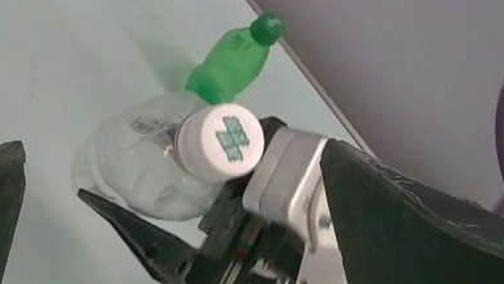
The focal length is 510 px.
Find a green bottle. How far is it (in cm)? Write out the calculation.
Location: (231, 67)
Opposite edges: (219, 42), (258, 75)
Apparent size = √((258 - 219)² + (75 - 42)²) = 51 px
Physical size ≈ 5.7 cm
Depth = focal length × physical size / apparent size = 510 × 5.7 / 51 = 57.0 cm
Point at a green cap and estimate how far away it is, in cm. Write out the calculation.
Location: (268, 28)
Opposite edges: (255, 41), (279, 17)
Apparent size = √((279 - 255)² + (41 - 17)²) = 34 px
Physical size ≈ 3.4 cm
Depth = focal length × physical size / apparent size = 510 × 3.4 / 34 = 51.0 cm
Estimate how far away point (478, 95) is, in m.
0.649
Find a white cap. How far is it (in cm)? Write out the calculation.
Location: (219, 145)
Opposite edges: (178, 156), (261, 129)
Apparent size = √((261 - 178)² + (156 - 129)²) = 87 px
Physical size ≈ 3.6 cm
Depth = focal length × physical size / apparent size = 510 × 3.6 / 87 = 21.1 cm
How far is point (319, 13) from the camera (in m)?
0.769
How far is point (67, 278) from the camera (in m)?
0.474
